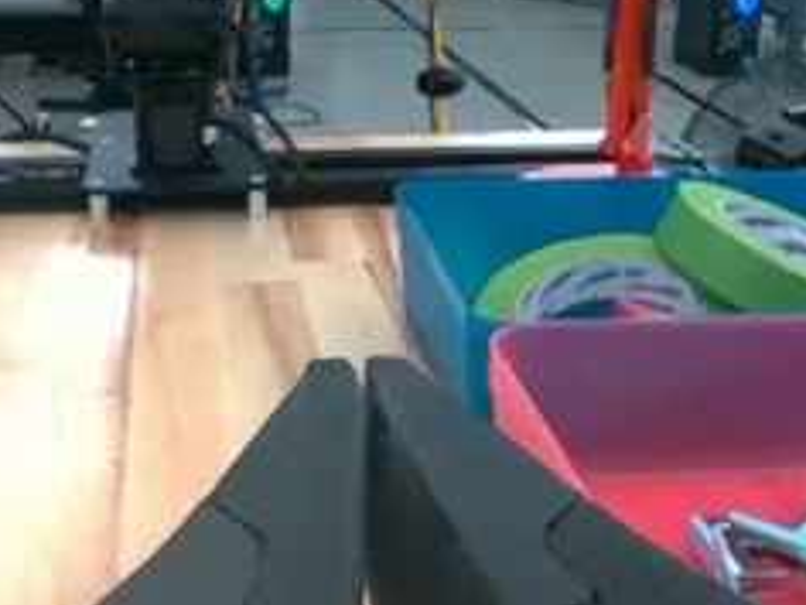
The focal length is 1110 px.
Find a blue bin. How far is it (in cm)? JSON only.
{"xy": [479, 223], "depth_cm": 59.6}
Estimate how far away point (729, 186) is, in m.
0.593
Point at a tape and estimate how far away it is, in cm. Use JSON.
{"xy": [568, 281], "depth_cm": 54.5}
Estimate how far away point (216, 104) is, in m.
0.776
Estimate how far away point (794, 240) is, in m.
0.523
